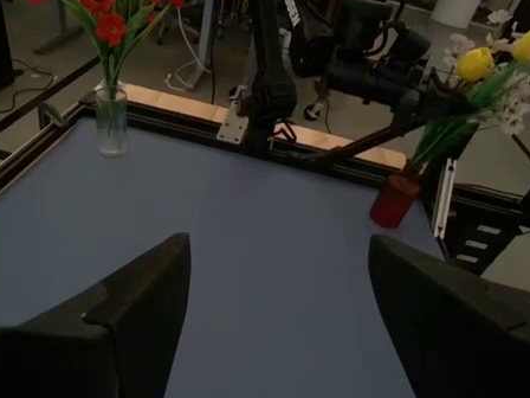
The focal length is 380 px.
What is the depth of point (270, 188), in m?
0.72
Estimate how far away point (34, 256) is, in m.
0.50
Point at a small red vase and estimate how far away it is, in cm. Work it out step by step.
Location: (393, 201)
Edge pixels: (378, 225), (415, 168)
Size in the image = sqrt((415 - 378)**2 + (225 - 168)**2) = 68 px
True size ~ 11.9 cm
Distance = focal length * true size / size in the image = 380 * 11.9 / 68 = 66.5 cm
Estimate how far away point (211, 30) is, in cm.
305.3
